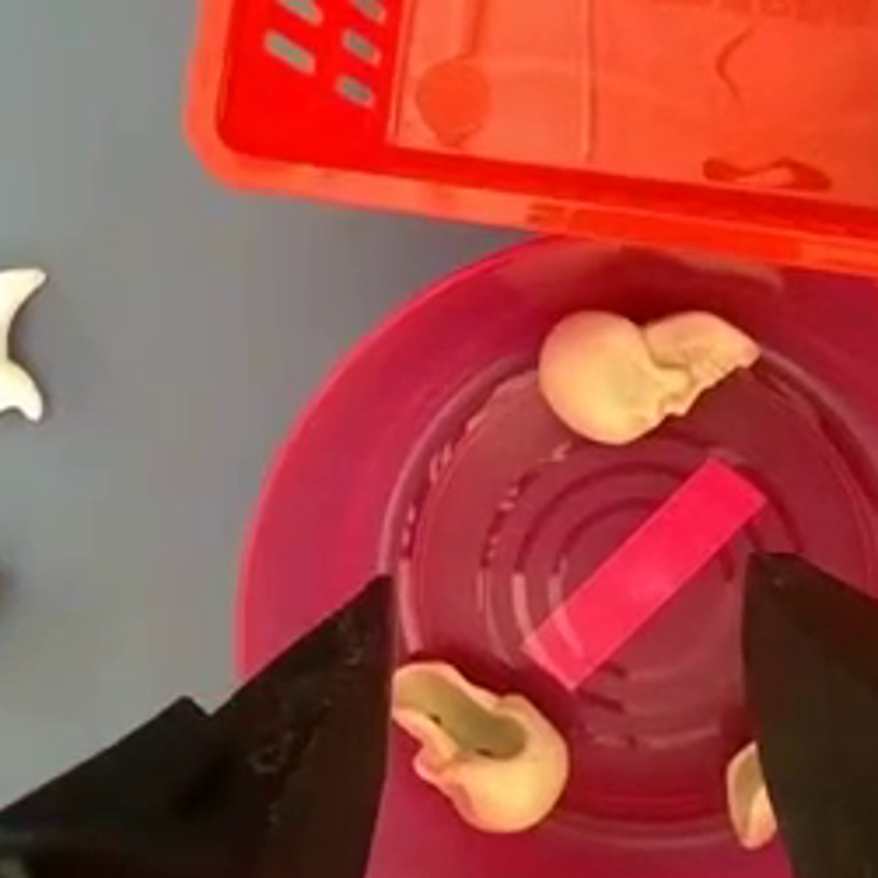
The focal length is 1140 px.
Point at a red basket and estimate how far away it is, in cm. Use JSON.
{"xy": [355, 120], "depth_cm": 17.9}
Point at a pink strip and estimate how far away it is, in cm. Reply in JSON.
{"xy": [655, 571], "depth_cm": 19.6}
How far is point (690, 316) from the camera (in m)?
0.176
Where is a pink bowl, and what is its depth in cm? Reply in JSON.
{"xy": [323, 526], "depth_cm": 17.7}
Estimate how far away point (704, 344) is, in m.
0.175
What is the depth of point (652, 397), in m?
0.173
